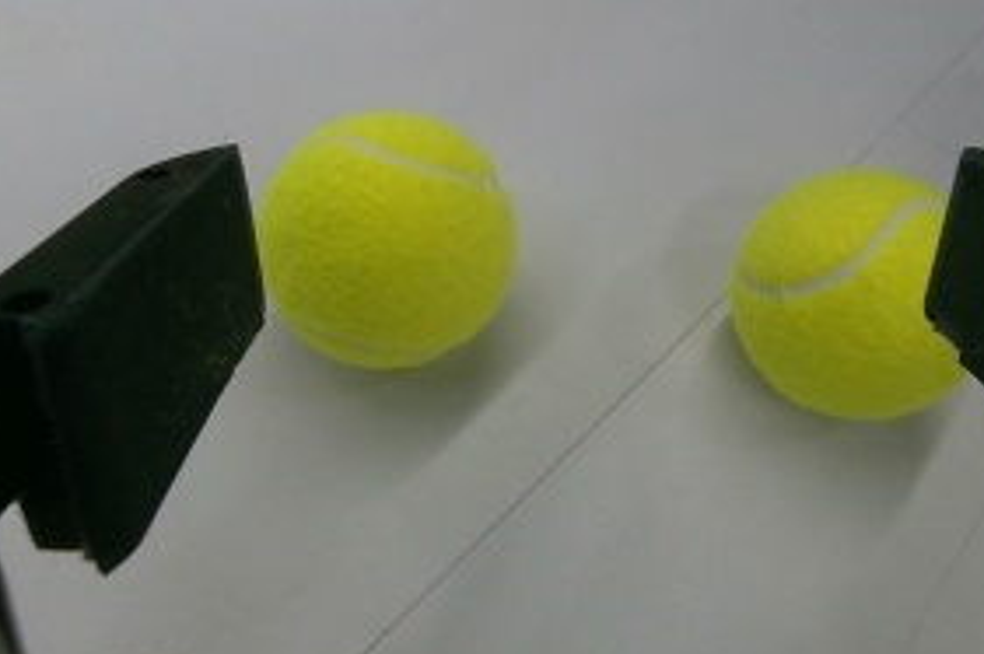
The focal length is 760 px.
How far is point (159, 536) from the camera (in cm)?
18.4
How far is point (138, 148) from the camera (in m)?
0.253
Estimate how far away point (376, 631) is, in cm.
17.6
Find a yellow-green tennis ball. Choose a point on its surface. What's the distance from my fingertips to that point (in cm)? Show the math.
Where the fingertips would meet: at (579, 215), depth ≈ 10.8 cm
Yellow-green tennis ball: at (842, 344), depth ≈ 17.8 cm
Forward = object depth - fingertip depth = 17.8 - 10.8 = 7.0 cm
Right of the fingertips ≈ 6.5 cm
Down from the fingertips ≈ 2.7 cm
Total distance = √(forward² + right² + down²) = √(7.0² + 6.5² + 2.7²) = 9.9 cm
